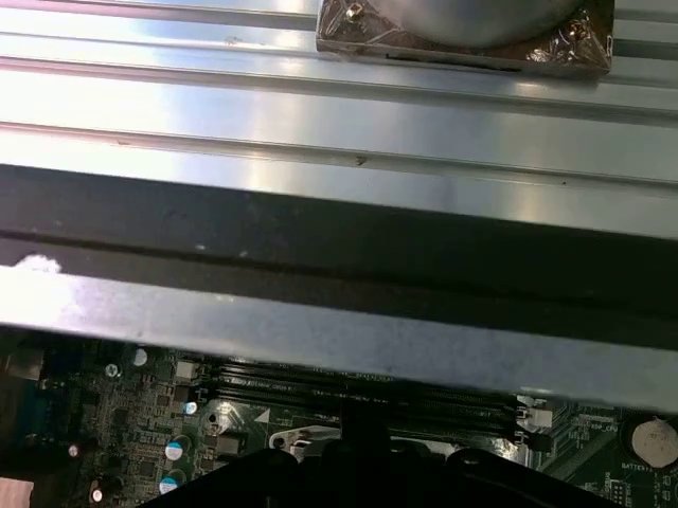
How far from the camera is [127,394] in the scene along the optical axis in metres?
0.197

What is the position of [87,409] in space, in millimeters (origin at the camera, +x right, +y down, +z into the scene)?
(-119, 71, 197)

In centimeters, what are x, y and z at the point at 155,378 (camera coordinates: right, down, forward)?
(-8.6, 5.6, 19.7)

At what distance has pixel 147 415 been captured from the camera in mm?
195

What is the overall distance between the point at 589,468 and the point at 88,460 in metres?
0.229

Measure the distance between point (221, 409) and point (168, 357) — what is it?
3.5cm

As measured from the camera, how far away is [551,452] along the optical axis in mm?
186

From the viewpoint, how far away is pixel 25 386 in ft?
0.615

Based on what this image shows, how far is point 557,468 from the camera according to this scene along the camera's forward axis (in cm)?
18.5

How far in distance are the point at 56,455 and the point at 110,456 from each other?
0.072ft

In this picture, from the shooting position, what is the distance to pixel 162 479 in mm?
183

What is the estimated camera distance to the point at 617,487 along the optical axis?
0.183 meters

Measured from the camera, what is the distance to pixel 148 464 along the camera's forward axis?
0.629 ft

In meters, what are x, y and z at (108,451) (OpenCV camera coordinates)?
(-0.107, 0.089, 0.194)

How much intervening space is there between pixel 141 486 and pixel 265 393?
2.81 inches

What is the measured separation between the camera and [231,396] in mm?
194

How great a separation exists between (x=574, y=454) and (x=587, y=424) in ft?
0.047
